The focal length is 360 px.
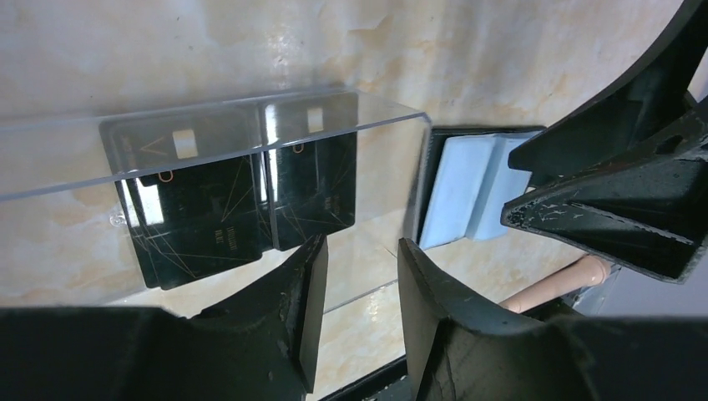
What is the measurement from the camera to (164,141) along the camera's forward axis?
13.8 cm

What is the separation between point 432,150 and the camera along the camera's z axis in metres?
0.258

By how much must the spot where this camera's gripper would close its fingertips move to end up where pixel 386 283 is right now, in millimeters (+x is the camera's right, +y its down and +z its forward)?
(22, 51, 156)

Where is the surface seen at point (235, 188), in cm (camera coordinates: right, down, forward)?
(-6.4, -0.6, 18.5)

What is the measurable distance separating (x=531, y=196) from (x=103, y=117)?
196 mm

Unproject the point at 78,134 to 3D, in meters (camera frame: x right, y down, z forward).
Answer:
(-0.112, -0.026, 0.141)

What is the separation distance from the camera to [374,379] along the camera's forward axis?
0.371m

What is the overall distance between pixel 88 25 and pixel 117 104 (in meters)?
0.029

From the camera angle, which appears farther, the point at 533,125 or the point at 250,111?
the point at 533,125

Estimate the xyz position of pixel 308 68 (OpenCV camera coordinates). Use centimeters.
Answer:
(-2.6, -6.7, 18.4)

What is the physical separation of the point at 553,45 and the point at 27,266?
0.365 meters

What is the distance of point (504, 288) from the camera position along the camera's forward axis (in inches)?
18.00

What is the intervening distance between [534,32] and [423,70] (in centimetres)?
11.2

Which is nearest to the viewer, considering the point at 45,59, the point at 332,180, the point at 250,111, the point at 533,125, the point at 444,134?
the point at 45,59

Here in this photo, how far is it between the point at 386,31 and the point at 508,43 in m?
0.113

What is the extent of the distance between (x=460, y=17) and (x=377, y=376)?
0.334m

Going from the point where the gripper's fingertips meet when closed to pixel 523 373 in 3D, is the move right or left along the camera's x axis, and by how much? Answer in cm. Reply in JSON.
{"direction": "right", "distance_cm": 1.8}

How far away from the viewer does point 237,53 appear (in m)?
0.162

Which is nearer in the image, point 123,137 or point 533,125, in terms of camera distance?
point 123,137

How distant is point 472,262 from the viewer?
1.237 ft

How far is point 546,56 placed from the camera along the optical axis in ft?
0.962

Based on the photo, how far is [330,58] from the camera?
0.188 m

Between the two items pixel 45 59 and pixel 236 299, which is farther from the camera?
pixel 45 59

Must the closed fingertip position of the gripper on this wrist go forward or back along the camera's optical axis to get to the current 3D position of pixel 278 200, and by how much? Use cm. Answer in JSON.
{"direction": "forward", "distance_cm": 5.3}

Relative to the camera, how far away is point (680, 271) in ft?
0.514

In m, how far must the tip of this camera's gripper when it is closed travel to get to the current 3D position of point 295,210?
0.074

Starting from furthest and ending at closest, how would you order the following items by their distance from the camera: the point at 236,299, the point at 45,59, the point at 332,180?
1. the point at 332,180
2. the point at 45,59
3. the point at 236,299
